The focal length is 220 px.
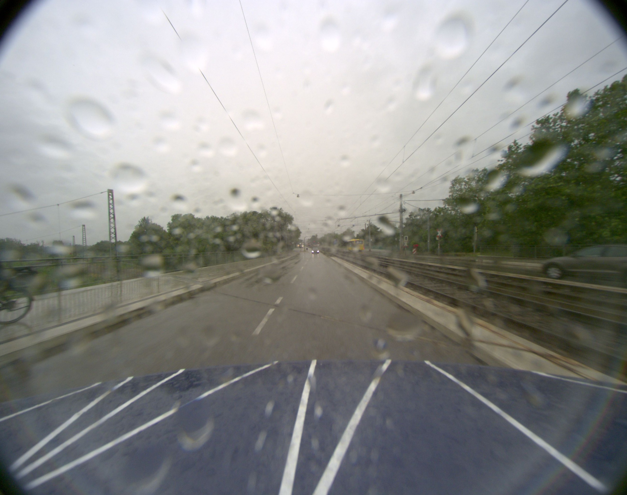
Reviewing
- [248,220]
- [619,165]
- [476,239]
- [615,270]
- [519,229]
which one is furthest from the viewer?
[248,220]

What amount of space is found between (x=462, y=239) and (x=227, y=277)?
135ft

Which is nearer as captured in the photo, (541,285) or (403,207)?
(541,285)

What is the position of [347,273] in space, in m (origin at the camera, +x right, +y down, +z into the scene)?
(1.95, 1.41, 13.15)

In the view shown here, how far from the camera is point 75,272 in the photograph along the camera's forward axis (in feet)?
27.2

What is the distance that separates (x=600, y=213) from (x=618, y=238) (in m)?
3.34

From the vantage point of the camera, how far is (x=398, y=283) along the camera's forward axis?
928 cm

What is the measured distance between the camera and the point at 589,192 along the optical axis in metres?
15.7

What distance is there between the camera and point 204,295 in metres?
8.29

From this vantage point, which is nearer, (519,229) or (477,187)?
(519,229)

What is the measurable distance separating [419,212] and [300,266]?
7104 centimetres

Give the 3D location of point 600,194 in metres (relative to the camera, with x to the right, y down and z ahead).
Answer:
(20.22, -3.92, 15.59)

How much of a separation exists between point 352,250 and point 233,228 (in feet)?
101

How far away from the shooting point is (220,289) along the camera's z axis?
9.77 m

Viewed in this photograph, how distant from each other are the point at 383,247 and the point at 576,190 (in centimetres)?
4998

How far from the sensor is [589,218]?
15809mm

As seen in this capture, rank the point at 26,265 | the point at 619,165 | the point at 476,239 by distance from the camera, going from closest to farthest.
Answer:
the point at 26,265 → the point at 619,165 → the point at 476,239

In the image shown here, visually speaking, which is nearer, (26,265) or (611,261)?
(26,265)

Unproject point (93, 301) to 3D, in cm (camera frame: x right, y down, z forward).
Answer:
(-683, 160, 681)

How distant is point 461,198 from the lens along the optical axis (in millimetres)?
37498

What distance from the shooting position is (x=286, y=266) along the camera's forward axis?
20.1 meters

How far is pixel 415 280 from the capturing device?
1008 centimetres

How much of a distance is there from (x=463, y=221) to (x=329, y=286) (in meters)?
40.3
